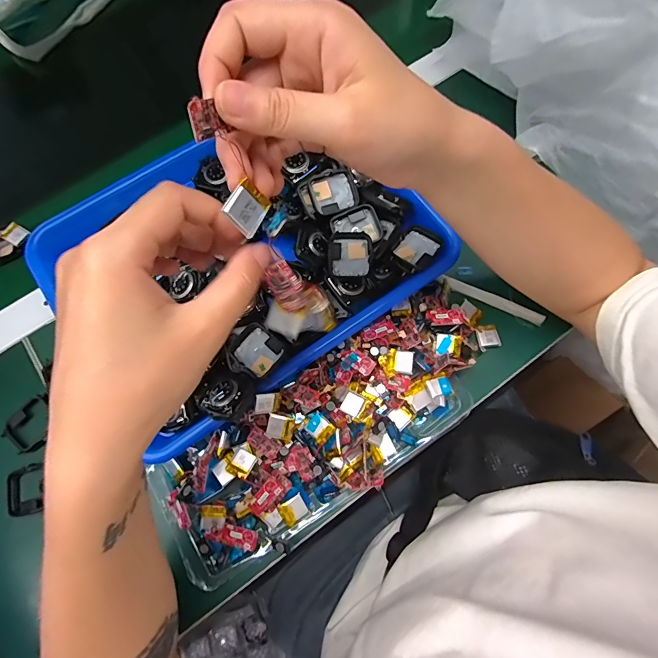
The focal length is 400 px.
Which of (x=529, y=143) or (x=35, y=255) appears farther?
(x=529, y=143)

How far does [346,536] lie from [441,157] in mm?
452

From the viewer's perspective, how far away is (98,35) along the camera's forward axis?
54.2 centimetres

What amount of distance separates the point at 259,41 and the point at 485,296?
0.920 feet

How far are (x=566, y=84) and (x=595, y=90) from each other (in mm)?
30

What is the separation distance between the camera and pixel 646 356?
0.835 feet

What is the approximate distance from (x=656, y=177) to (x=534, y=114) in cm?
13.6

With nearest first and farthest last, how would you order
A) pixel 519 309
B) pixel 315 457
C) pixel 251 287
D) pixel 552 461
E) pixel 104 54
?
pixel 251 287 < pixel 315 457 < pixel 519 309 < pixel 552 461 < pixel 104 54

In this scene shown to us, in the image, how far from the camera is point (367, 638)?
0.964ft

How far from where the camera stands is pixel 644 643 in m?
0.17

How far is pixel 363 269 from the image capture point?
33.4cm

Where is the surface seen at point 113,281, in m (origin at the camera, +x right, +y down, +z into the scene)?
(-0.081, -0.018, 0.150)

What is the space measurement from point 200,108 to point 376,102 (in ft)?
0.24

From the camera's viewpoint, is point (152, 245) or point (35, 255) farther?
point (35, 255)

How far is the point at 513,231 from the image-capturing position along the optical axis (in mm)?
255

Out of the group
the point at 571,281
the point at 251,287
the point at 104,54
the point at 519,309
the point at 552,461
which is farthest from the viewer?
the point at 104,54

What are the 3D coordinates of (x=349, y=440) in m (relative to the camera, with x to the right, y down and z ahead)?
(0.017, 0.092, 0.328)

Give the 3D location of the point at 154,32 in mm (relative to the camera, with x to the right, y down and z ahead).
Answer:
(-249, -424, 569)

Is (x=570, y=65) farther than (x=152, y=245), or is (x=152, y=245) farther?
(x=570, y=65)

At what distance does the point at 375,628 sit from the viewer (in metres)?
0.29

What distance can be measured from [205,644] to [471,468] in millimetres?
674

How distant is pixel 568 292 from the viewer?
0.30 m

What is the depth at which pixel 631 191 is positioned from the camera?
33.4cm
